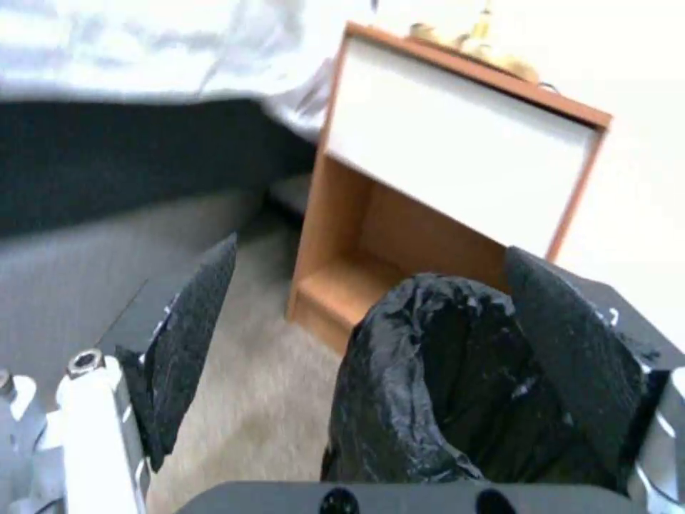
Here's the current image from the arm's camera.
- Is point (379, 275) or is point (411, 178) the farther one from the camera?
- Point (379, 275).
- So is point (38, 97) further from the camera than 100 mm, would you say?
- Yes.
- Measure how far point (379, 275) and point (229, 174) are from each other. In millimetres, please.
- About 397 mm.
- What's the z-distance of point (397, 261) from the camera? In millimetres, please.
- About 894 mm.
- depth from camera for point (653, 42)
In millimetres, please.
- About 621 mm.
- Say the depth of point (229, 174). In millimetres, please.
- About 566 mm.
